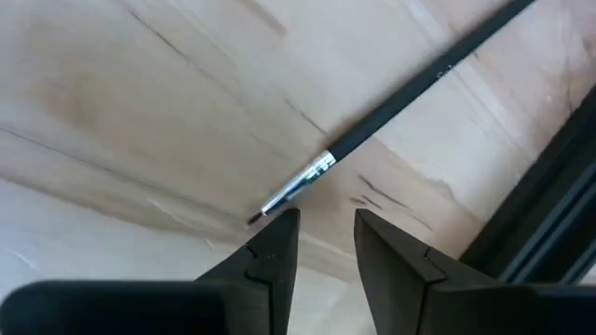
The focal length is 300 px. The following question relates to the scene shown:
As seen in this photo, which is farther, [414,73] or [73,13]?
[414,73]

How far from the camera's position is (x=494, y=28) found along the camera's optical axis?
10.6 cm

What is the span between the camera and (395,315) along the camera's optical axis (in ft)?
0.236

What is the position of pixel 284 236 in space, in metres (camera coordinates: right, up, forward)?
(-0.004, -0.018, 0.080)

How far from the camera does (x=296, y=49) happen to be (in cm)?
8.8

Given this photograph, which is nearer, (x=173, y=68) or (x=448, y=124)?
(x=173, y=68)

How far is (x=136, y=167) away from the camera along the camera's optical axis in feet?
0.276

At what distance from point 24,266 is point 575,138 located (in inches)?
8.67

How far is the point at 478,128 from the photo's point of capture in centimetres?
12.3

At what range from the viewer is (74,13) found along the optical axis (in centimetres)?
6.8

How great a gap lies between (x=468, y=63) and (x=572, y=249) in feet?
0.433

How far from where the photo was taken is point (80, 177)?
8.0 cm

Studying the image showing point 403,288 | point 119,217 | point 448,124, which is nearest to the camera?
point 403,288

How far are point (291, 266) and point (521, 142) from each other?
121 millimetres

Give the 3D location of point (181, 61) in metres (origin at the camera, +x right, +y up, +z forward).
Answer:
(-0.031, 0.028, 0.079)

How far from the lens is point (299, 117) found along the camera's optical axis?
0.095 m
